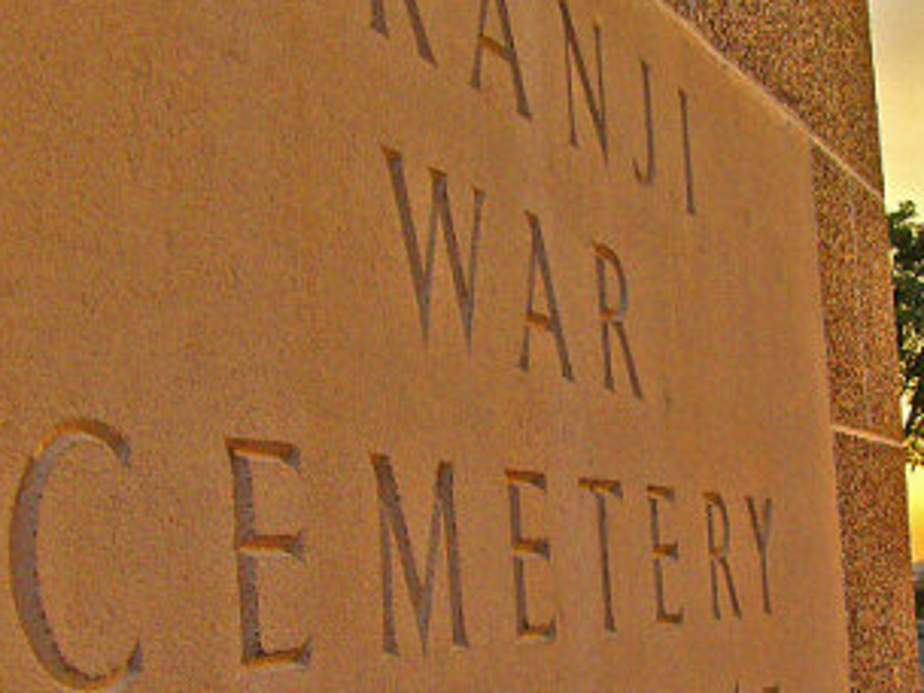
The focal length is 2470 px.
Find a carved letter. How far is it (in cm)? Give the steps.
Pixel: (28, 557)
Edges: (56, 430), (68, 688)
Size in the image = √((68 − 56)² + (688 − 430)²) = 258 px
True size ≈ 14.5 cm
Distance = focal length × true size / size in the image = 2470 × 14.5 / 258 = 138.8 cm
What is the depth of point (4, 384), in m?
1.387
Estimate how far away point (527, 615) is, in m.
1.429
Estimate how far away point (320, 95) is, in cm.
140.9
